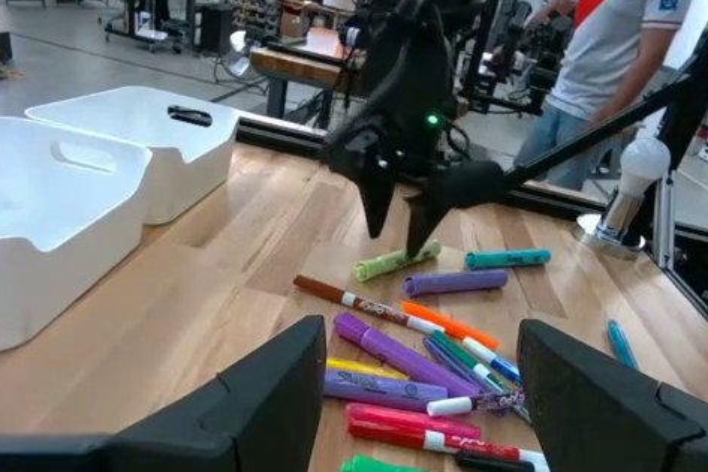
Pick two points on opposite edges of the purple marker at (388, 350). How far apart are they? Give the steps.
Actual size: about 11.3 cm
Opposite edges: (334, 319), (465, 394)
Apparent size = sqrt((465 - 334)^2 + (394 - 319)^2) = 151 px
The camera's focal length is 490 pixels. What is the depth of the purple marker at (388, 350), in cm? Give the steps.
Distance = focal length * actual size / apparent size = 490 * 11.3 / 151 = 36.7 cm
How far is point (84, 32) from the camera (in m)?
4.74
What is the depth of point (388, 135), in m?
0.39
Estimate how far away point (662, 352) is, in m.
0.46
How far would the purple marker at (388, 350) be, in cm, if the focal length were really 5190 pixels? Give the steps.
Distance = focal length * actual size / apparent size = 5190 * 11.3 / 151 = 388.4 cm
